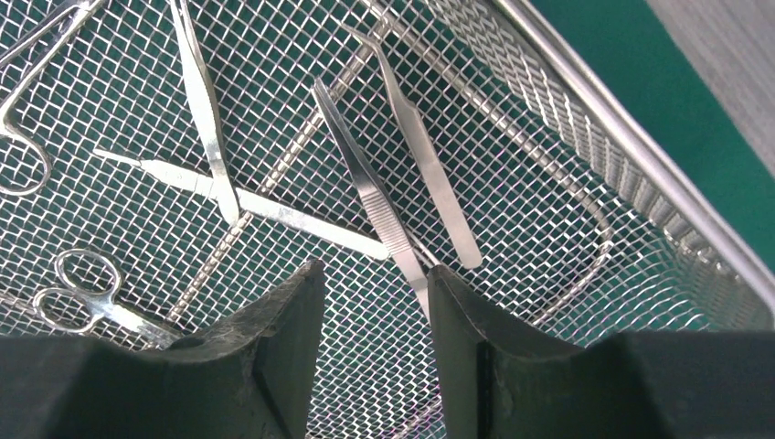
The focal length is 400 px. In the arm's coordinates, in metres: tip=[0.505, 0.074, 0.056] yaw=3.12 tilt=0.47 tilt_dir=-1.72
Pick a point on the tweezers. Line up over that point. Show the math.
Tweezers: pixel (405, 110)
Where the gripper would land: (371, 236)
Offset right in the image ≈ 0.012 m
Offset up in the image ≈ 0.056 m
Image right, in the arm's axes = (cos(yaw), sin(yaw)) = (cos(3.12), sin(3.12)) = (-1.000, 0.022)
Image up, in the arm's axes = (-sin(yaw), cos(yaw)) = (-0.022, -1.000)
Move = offset right * image right + offset up * image up = 0.012 * (-1.000, 0.022) + 0.056 * (-0.022, -1.000) = (-0.013, -0.056) m
Goal = tip + move = (0.505, 0.074) + (-0.013, -0.056) = (0.492, 0.018) m
Length of the move = sqrt((-0.013)^2 + (-0.056)^2) = 0.057 m
Lined up already (within 0.02 m)? 0.057 >= 0.02, so no
